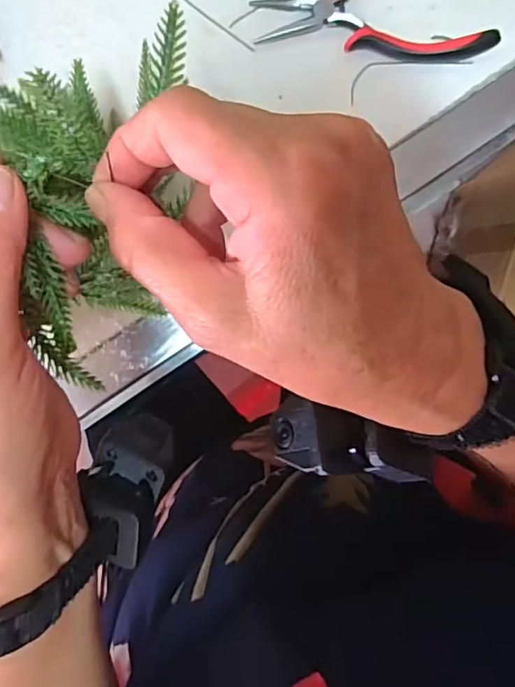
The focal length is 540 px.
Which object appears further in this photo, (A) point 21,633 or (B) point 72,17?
(B) point 72,17

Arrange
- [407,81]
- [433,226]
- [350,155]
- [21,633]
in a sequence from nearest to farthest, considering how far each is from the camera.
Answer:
[350,155] → [21,633] → [407,81] → [433,226]

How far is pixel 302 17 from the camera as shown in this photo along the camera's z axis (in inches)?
12.21

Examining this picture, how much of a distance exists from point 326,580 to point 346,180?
0.208m

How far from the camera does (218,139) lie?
131 mm

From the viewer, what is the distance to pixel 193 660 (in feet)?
0.921

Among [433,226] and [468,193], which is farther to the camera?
[433,226]

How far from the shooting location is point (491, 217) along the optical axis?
0.909 m

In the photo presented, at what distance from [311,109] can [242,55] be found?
56 millimetres

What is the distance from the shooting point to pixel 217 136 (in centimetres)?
13.2

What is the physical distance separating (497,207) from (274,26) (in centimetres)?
70.3

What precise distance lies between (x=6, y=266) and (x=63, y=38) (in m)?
0.239

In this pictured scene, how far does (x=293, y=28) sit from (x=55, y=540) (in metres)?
0.302

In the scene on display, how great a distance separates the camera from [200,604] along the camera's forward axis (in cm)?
29.7

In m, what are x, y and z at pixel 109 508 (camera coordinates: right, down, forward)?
(-0.062, 0.067, 0.230)

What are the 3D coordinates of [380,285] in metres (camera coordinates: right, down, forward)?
(0.034, -0.017, 0.149)

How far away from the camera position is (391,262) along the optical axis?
0.150 meters

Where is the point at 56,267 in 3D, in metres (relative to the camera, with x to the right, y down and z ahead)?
(-0.070, -0.027, 0.182)

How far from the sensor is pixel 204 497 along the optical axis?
1.210ft

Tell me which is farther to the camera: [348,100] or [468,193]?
[468,193]

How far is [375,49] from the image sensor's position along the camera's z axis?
0.310 m

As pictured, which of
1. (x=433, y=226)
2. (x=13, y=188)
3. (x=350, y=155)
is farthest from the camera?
(x=433, y=226)

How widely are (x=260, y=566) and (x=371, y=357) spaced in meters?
0.178
